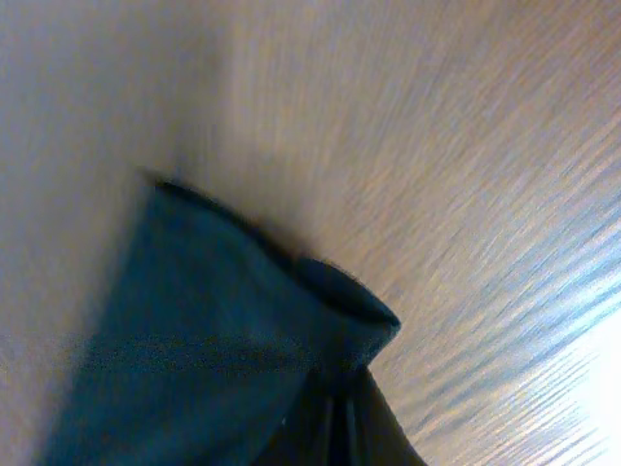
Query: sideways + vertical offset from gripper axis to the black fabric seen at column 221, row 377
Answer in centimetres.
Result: 4.3 centimetres to the left and 4.3 centimetres down.
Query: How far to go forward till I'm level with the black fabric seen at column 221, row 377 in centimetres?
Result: 4.7 centimetres.
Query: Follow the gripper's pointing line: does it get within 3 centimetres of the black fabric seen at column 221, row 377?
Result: No.
